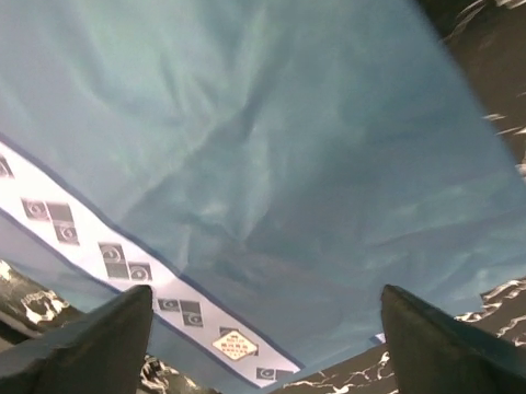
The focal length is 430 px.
If I wanted my jaws lined up with the cloth near (261, 145), how far would I slide sideways, in cm? Positive means right.

-0.2

What distance along the pointing axis separates the jaws from the cloth near (261, 145), in cm?

10.3

